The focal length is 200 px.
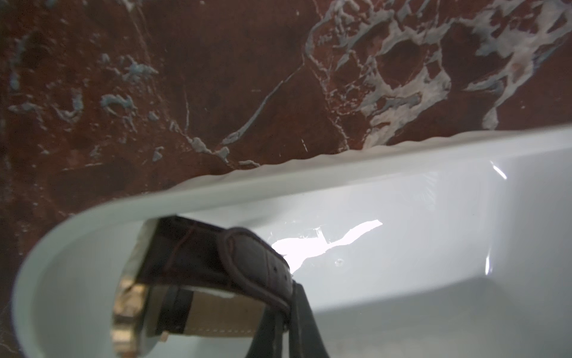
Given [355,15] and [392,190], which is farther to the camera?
[392,190]

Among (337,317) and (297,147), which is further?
(337,317)

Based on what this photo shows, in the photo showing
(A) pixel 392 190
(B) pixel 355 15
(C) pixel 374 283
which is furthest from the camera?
(C) pixel 374 283

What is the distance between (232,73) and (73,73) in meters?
0.08

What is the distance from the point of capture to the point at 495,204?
12.9 centimetres

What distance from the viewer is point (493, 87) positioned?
113 millimetres

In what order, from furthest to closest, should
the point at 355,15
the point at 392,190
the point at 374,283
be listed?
the point at 374,283
the point at 392,190
the point at 355,15

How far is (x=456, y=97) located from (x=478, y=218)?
0.08m

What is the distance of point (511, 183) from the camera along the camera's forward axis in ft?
0.41

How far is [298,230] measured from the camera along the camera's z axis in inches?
5.06

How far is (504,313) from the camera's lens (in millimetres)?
133

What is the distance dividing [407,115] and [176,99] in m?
0.13

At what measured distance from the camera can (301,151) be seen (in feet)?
0.39

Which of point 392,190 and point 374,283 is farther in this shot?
point 374,283

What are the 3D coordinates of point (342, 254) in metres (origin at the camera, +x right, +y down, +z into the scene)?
(0.038, 0.048, 0.136)

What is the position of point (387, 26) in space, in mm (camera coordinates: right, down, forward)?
(52, -74, 103)

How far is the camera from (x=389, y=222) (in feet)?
0.43

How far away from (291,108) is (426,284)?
0.15 m

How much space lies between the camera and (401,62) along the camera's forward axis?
10.8 centimetres

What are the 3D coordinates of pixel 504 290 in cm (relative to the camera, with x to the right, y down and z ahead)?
(14.6, 6.9, 13.4)

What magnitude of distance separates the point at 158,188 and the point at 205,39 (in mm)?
82

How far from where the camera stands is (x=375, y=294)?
0.15 m
